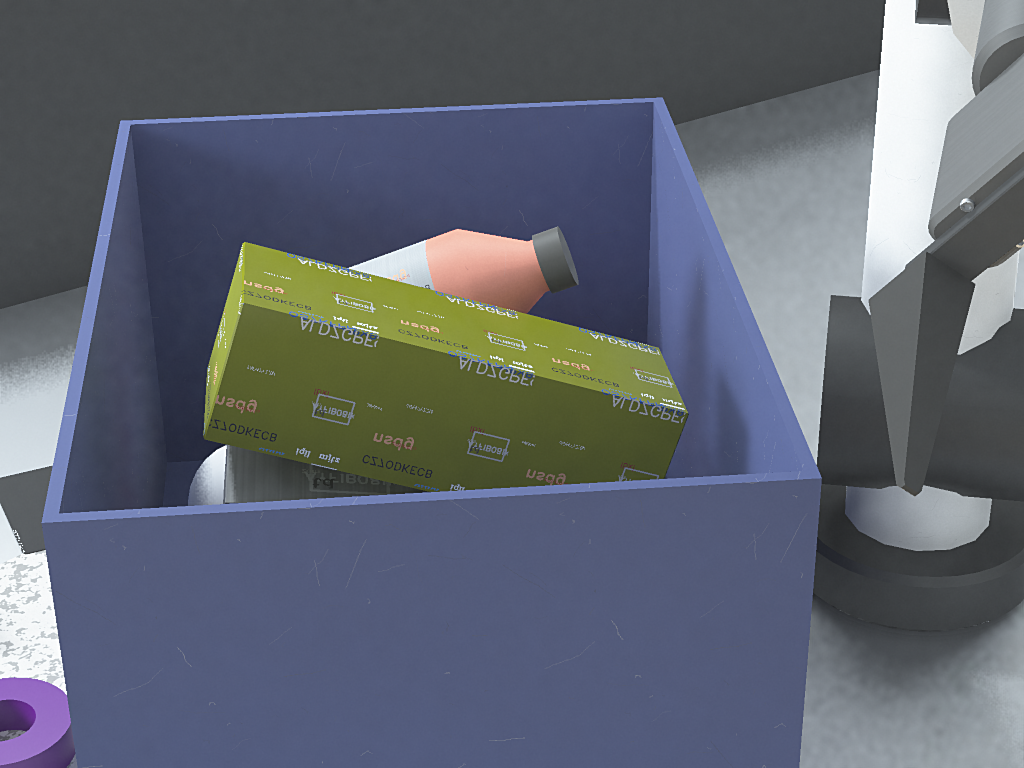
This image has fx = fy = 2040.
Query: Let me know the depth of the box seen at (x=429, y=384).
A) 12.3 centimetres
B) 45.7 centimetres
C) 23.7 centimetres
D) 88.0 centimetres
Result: D
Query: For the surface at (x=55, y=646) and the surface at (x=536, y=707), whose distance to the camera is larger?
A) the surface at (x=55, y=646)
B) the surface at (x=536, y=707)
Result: A
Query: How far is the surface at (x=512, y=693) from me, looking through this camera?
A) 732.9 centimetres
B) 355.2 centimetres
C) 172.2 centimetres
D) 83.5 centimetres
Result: D
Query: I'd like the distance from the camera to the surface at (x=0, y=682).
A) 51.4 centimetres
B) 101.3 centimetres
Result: B
